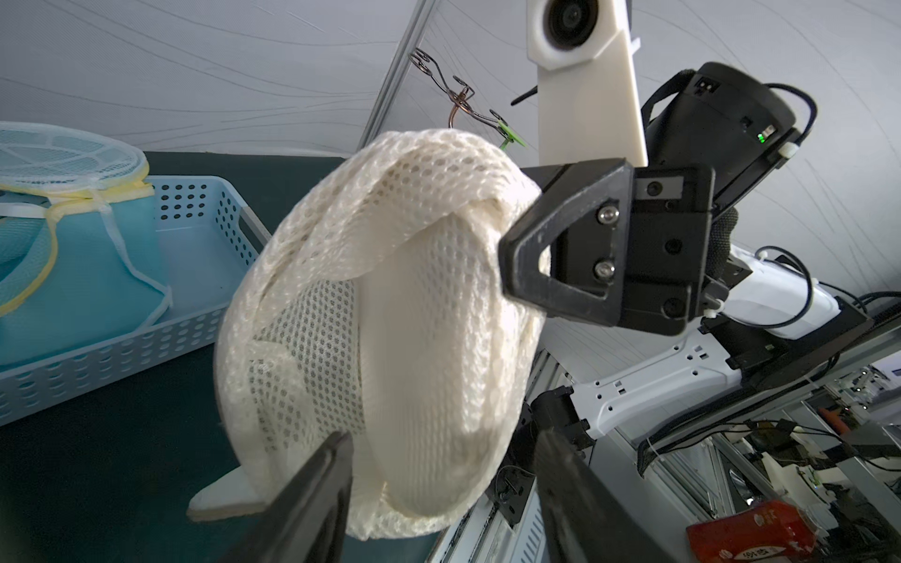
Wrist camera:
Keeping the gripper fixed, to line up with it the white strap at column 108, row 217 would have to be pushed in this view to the right.
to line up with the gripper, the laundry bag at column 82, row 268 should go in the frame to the right.
